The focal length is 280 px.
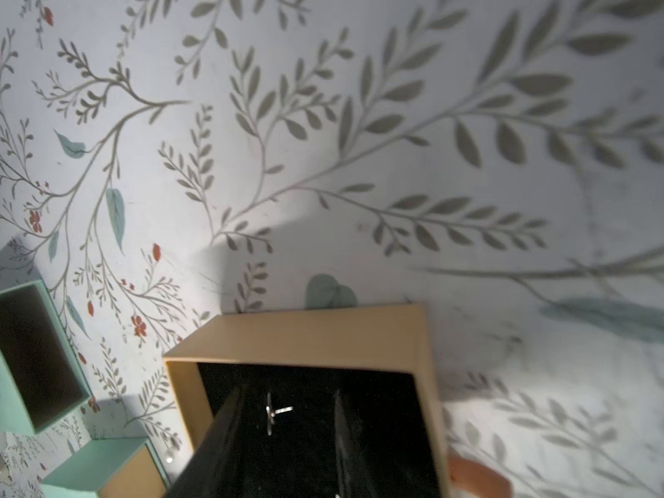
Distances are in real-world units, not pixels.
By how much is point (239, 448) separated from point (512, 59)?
0.11 meters

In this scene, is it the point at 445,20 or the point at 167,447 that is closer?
the point at 445,20

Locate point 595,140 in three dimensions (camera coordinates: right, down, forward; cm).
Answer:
(5.8, -2.3, 7.1)

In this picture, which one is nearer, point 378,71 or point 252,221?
point 378,71

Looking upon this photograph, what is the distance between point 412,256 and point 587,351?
0.05m

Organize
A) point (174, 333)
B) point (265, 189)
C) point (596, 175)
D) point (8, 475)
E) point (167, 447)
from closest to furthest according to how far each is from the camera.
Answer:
point (596, 175)
point (265, 189)
point (174, 333)
point (167, 447)
point (8, 475)

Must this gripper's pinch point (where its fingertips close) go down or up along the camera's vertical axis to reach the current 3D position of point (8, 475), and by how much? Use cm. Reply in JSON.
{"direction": "down", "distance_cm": 25.0}

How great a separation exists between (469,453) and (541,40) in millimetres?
110

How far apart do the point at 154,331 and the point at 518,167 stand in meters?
0.17

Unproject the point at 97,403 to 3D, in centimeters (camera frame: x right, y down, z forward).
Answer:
(-17.7, 10.9, 18.9)

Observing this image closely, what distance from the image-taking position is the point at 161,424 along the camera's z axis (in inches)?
6.43

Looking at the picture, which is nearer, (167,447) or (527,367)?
(527,367)

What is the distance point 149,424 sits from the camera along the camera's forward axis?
169 mm

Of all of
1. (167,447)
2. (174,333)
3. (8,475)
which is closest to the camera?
(174,333)

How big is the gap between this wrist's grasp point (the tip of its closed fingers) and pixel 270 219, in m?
0.06

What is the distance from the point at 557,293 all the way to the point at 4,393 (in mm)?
302

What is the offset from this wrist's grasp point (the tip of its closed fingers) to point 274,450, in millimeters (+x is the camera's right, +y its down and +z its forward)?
(-8, 17, 2)

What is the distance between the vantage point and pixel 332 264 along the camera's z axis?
99 millimetres

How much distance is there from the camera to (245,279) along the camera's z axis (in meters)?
0.11

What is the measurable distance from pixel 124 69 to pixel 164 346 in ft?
0.42

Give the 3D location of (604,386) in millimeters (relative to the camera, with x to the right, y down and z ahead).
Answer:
(69, 33, 82)

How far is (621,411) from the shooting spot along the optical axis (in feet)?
0.27

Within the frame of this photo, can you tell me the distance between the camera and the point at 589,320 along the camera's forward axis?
0.08m

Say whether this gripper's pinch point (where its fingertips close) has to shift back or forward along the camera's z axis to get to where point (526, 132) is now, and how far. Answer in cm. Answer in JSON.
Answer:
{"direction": "back", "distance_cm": 2.1}

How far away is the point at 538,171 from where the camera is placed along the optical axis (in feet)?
0.25

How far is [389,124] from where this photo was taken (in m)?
0.08

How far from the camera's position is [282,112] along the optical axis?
91 mm
